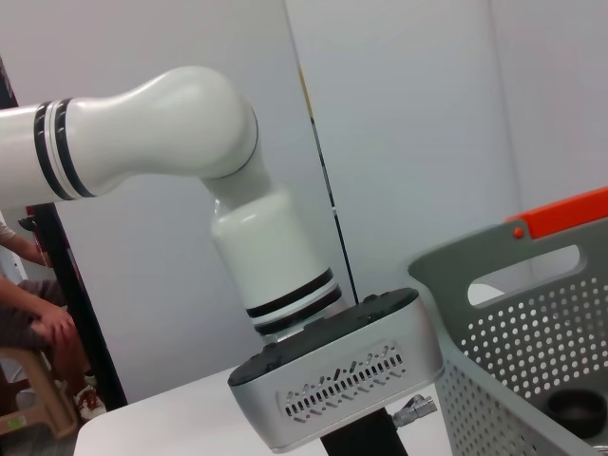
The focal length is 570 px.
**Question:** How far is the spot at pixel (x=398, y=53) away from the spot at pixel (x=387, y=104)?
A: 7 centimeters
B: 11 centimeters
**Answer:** A: 7 centimeters

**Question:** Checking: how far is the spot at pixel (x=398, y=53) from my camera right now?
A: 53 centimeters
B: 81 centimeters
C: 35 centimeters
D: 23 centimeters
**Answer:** B: 81 centimeters

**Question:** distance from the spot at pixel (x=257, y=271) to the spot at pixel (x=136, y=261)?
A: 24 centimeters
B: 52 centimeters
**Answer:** B: 52 centimeters

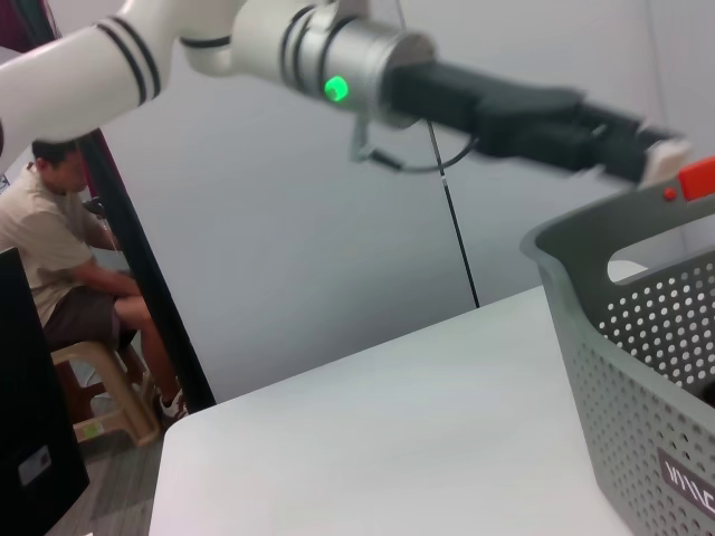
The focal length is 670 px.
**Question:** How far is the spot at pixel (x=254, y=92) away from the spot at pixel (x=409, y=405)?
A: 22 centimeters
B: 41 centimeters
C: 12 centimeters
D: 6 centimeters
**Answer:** B: 41 centimeters

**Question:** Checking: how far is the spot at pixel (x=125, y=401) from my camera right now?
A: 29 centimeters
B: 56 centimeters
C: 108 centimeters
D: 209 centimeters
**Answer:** D: 209 centimeters

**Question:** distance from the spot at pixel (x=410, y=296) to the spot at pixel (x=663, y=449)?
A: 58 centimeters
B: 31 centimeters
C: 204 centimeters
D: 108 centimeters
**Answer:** A: 58 centimeters

